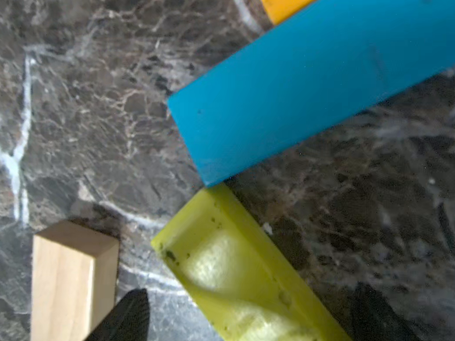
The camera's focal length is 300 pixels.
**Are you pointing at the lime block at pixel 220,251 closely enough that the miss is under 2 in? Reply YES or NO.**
YES

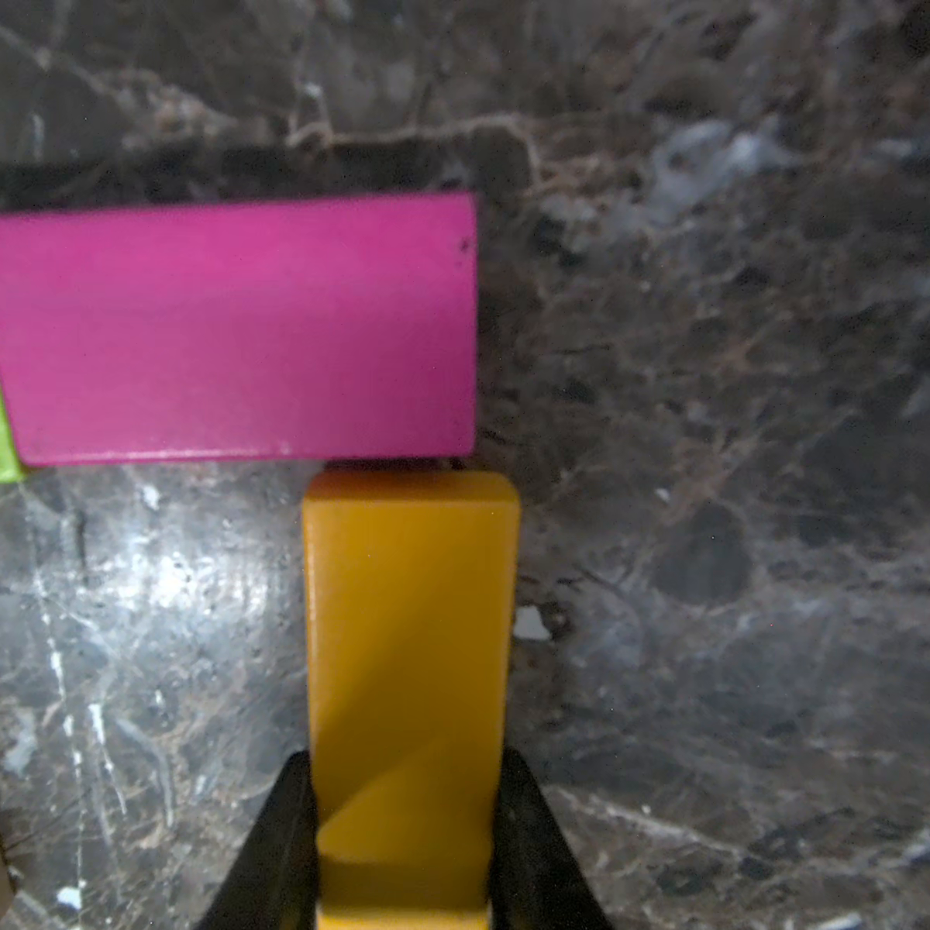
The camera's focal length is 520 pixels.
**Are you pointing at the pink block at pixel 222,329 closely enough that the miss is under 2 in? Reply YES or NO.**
NO

